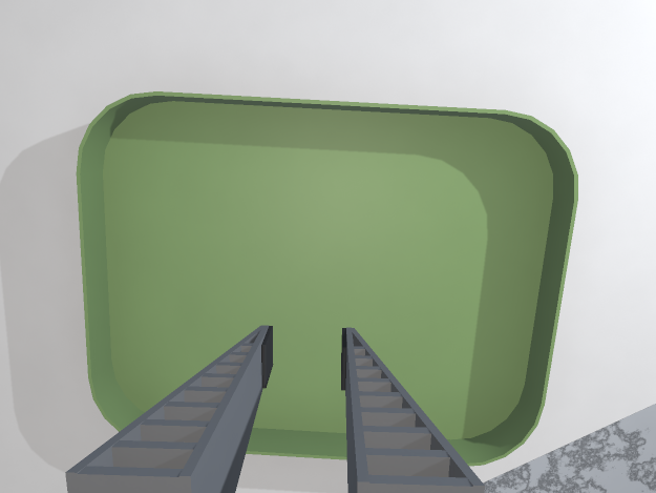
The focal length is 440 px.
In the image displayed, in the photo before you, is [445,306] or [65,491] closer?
[445,306]

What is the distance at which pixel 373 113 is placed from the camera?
269 millimetres

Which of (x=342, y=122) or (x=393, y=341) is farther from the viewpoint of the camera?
(x=393, y=341)

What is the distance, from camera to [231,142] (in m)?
0.275

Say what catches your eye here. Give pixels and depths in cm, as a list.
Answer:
- tray (325,257): 28.8 cm

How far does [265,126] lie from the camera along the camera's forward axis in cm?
27.2

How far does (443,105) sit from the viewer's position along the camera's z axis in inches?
10.64

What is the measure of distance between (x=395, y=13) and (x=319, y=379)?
0.782ft

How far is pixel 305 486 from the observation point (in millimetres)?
326

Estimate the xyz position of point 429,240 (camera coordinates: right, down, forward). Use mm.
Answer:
(66, -4, 284)

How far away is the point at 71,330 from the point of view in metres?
0.306

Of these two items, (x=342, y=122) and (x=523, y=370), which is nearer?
(x=342, y=122)

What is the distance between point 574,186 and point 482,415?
16.5cm

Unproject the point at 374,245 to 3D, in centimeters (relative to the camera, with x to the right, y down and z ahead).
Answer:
(3.0, -0.1, 28.6)

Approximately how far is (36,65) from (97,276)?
13.4 cm

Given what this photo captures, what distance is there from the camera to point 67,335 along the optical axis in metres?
0.306

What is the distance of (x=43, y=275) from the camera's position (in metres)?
0.298

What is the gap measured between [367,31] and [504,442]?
0.276 m
